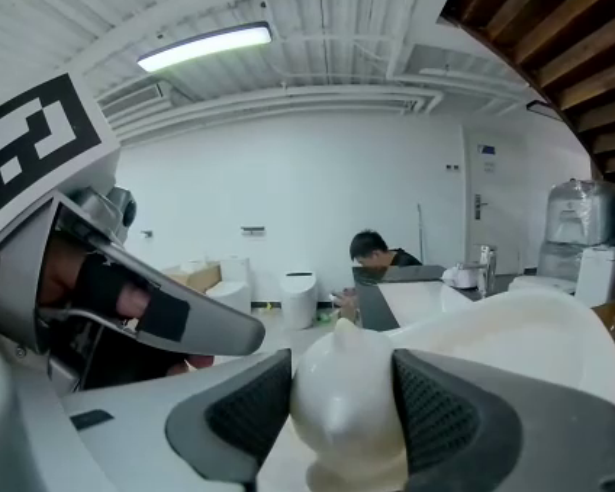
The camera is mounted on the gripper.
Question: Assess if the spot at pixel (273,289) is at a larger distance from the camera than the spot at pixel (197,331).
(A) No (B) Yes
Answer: B

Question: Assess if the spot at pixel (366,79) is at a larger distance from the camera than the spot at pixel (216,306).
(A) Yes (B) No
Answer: A

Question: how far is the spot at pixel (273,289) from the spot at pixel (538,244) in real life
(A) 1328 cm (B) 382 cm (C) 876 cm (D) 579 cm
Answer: B

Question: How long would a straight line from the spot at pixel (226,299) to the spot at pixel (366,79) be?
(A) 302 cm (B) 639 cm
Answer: A

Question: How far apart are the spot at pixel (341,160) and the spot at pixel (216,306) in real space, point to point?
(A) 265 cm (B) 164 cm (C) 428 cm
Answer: A

